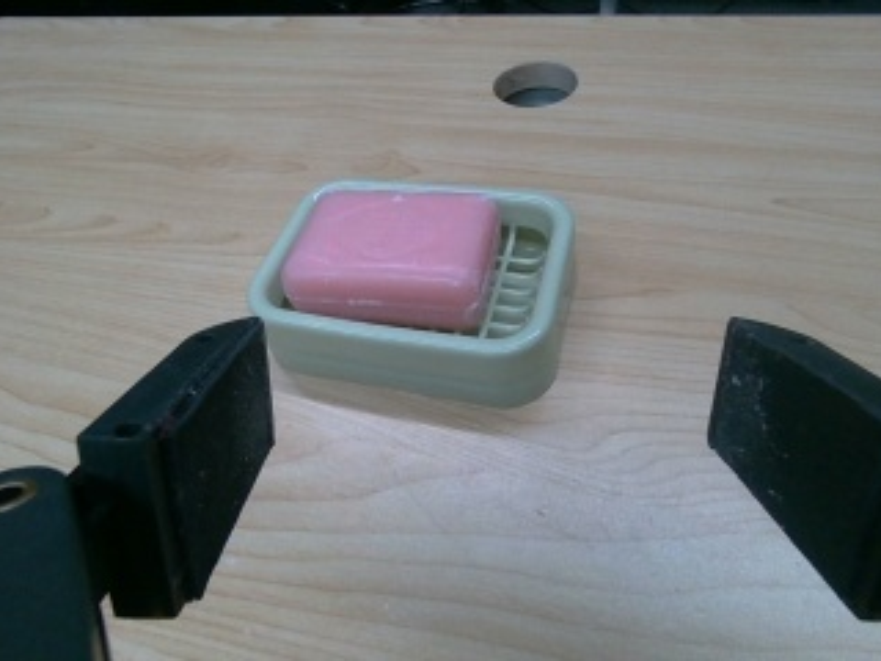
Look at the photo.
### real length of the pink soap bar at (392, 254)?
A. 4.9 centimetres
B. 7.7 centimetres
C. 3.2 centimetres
B

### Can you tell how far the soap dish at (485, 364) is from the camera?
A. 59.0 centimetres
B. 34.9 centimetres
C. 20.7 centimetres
C

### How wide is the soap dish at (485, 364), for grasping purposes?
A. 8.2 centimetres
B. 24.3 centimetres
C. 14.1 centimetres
A

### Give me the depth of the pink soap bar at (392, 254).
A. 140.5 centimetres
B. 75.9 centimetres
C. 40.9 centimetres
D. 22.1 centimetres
D

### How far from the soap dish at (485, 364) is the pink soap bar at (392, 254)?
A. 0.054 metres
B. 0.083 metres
A

